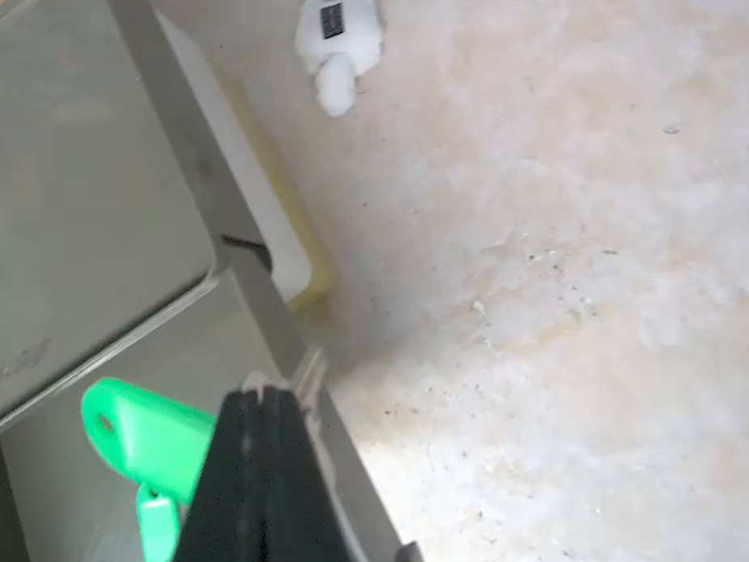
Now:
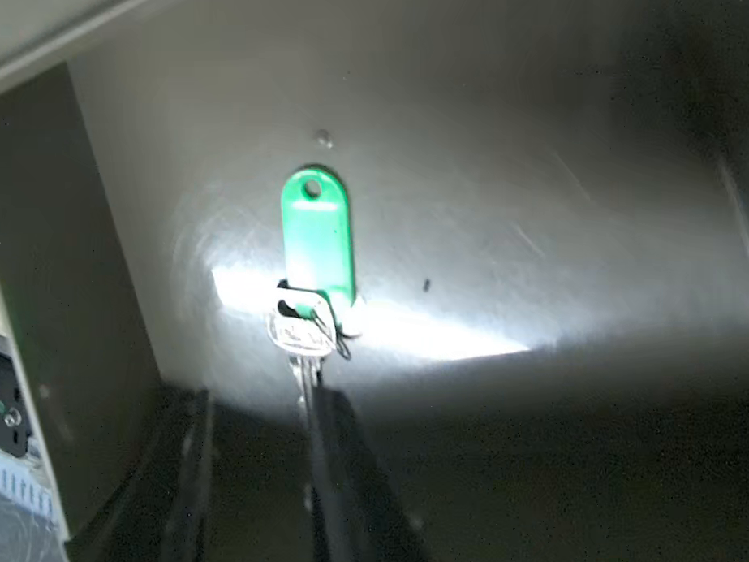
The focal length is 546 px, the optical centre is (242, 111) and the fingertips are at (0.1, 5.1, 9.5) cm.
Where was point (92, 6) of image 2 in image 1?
[12, 406]
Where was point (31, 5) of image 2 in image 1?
out of view
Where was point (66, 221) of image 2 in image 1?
out of view
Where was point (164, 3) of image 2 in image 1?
[49, 399]
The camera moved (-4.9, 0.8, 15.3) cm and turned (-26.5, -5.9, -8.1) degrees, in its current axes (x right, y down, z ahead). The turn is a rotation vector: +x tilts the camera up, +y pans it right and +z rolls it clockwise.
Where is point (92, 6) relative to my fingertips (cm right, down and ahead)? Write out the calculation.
In image 1: (12, 406)
Lens distortion: small, but non-square pixels can throw off triangulation
Depth ≈ 12.9 cm
Right of the camera ≈ -3.6 cm
Down from the camera ≈ -2.3 cm
From the fingertips = (right, down, depth) − fingertips = (-3.6, -2.3, 12.9) − (0.1, 5.1, 9.5) = (-3.7, -7.4, 3.4) cm
Between the fingers? no
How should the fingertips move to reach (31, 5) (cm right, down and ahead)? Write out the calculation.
In image 1: out of view, so can't triangulate
Depth ≈ 13.7 cm
Right of the camera ≈ -5.3 cm
Down from the camera ≈ -2.5 cm
From the fingertips = (right, down, depth) − fingertips = (-5.3, -2.5, 13.7) − (0.1, 5.1, 9.5) = (-5.4, -7.6, 4.2) cm
Between the fingers? no
